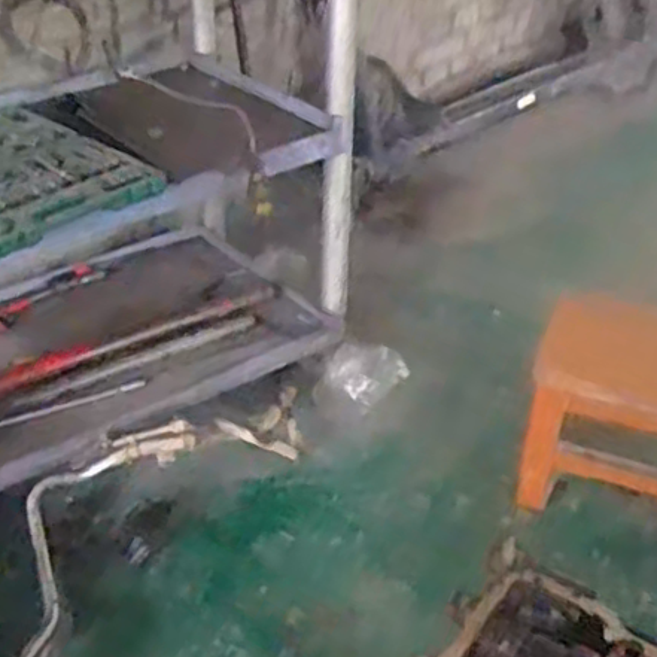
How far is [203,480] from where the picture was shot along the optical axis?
47.00 inches

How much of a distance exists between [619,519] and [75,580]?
70.7cm

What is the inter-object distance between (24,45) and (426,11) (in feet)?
3.598

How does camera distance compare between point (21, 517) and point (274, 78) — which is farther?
point (274, 78)

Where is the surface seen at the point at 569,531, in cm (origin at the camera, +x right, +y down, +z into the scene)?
(31.3, 26.5, 121.2)

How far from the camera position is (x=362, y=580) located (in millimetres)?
1155

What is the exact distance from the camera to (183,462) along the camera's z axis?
1189mm

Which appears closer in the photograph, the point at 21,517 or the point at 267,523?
the point at 21,517

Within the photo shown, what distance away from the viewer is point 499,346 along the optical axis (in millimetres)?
1547

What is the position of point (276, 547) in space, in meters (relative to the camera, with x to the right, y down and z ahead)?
(-0.071, 0.291, 1.178)

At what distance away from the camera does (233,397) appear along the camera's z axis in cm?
133.3

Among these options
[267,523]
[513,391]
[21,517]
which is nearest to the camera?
[21,517]

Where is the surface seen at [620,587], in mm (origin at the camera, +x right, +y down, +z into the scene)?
(371, 333, 1198)

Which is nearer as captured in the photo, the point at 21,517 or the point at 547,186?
the point at 21,517

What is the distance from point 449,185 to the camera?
196.6cm

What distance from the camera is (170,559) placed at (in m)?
1.120

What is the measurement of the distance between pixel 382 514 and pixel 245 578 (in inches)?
9.15

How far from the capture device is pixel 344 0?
1151 millimetres

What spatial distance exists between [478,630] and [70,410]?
84.3cm

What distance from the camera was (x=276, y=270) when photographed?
1.711 meters

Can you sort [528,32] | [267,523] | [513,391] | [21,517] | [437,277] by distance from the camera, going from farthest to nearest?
[528,32] > [437,277] > [513,391] > [267,523] > [21,517]

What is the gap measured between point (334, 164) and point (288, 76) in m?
0.793

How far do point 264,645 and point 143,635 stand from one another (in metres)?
0.144
